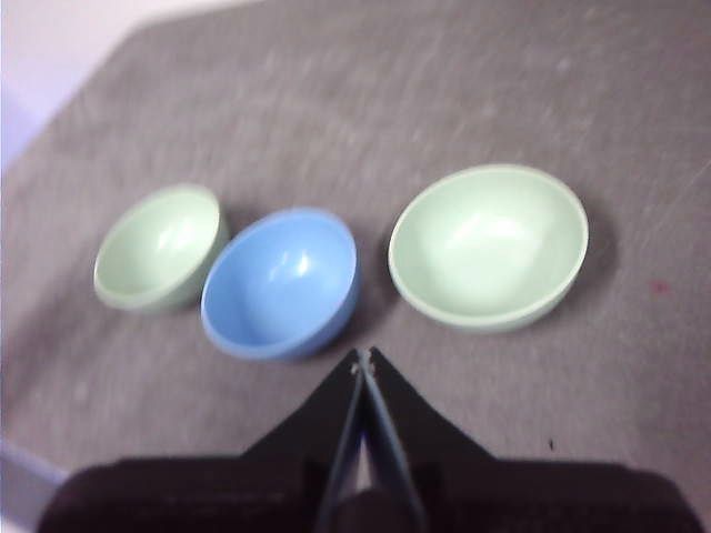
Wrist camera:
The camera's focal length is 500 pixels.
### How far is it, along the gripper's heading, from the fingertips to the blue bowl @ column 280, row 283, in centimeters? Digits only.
30.8

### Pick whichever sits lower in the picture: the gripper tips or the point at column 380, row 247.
the gripper tips

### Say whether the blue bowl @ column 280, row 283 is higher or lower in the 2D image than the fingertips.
higher

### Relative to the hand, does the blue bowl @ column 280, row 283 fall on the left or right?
left

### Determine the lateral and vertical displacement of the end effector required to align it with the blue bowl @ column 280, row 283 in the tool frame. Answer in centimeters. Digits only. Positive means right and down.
-7.6, 11.1

